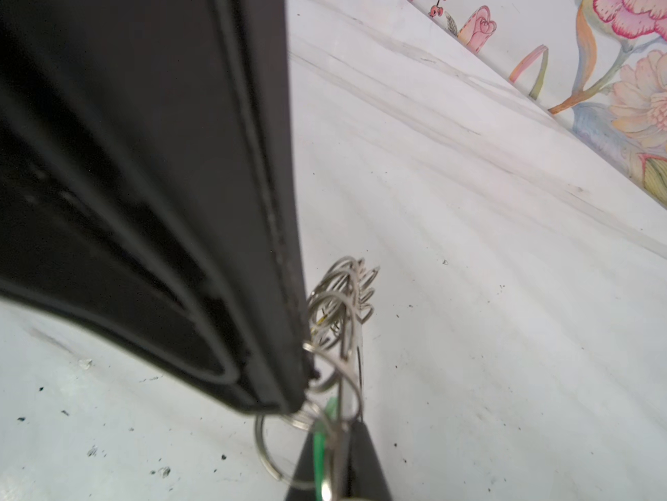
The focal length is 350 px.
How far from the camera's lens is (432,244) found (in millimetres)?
293

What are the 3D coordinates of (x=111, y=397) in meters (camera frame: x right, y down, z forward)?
(-0.125, 0.078, 0.195)

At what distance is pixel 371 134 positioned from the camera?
0.35m

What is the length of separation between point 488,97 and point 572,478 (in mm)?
384

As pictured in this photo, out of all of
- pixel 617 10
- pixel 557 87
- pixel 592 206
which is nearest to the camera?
pixel 592 206

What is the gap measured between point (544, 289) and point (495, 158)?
0.483 ft

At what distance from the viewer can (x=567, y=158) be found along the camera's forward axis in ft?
1.29

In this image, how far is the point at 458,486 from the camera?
0.665 feet

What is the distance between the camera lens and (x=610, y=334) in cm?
27.7

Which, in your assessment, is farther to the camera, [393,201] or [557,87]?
[557,87]

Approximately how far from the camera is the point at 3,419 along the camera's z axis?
182 millimetres

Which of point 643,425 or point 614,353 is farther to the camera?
point 614,353

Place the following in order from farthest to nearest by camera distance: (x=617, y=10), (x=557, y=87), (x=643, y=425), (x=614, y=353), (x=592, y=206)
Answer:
1. (x=557, y=87)
2. (x=617, y=10)
3. (x=592, y=206)
4. (x=614, y=353)
5. (x=643, y=425)

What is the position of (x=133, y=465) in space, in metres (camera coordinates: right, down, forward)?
(-0.105, 0.105, 0.182)

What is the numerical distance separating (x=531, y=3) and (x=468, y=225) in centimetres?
33.6

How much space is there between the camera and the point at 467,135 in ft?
1.26

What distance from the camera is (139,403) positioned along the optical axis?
19.7cm

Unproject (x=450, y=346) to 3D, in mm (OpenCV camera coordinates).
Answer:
(84, 64, 248)

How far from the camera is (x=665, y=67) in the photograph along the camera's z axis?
36.6 centimetres

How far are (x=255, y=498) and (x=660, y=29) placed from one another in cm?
54.3

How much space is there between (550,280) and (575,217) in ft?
0.30

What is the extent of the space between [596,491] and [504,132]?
32.7 centimetres

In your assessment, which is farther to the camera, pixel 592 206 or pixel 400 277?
pixel 592 206
